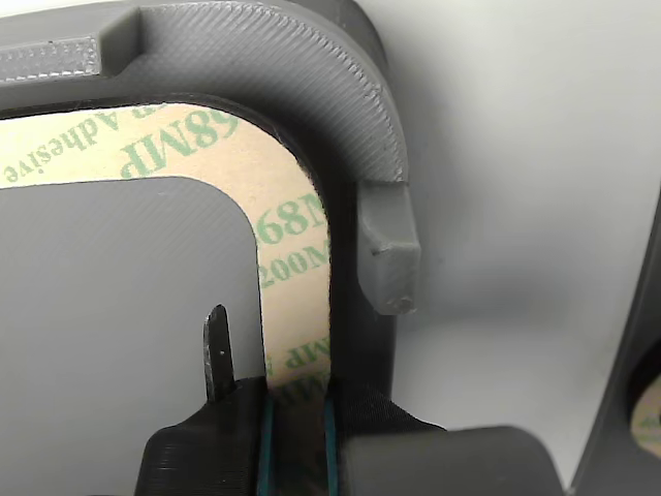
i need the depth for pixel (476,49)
That's 15.8 cm.
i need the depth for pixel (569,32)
That's 15.5 cm.
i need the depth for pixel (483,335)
That's 20.3 cm.
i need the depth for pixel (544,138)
That's 17.0 cm.
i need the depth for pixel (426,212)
That's 18.1 cm.
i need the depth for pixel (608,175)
That's 17.6 cm.
